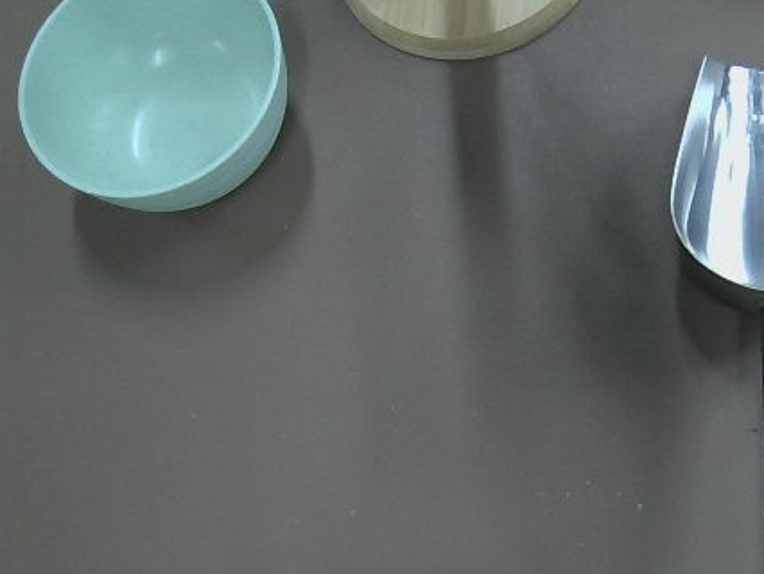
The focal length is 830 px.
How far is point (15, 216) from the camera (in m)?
0.457
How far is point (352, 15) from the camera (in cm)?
46.1
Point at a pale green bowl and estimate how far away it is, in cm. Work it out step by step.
Position in the image: (153, 79)
Edges: (18, 92), (286, 92)
Size in the image = 286 - 18 = 268 px
Real size ≈ 13.4 cm
Distance = focal length * real size / size in the image = 830 * 13.4 / 268 = 41.5 cm
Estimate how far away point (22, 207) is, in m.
0.458
